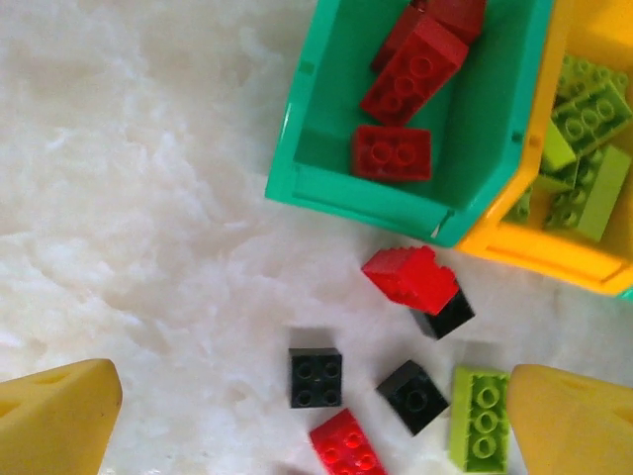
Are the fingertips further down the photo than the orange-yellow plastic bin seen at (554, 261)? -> Yes.
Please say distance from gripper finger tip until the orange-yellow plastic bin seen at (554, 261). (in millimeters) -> Distance is 217 millimeters.
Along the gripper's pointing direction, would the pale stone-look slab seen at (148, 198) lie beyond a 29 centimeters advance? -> No
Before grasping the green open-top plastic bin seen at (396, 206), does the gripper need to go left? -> No
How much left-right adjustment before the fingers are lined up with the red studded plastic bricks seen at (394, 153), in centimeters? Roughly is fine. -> Maybe 5 centimeters to the right.
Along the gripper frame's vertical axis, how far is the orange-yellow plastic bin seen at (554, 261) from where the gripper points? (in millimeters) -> Shift 47 millimeters down.
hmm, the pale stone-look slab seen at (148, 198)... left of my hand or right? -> The answer is left.
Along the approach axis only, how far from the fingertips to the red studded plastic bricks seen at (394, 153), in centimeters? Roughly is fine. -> Still 18 centimeters.
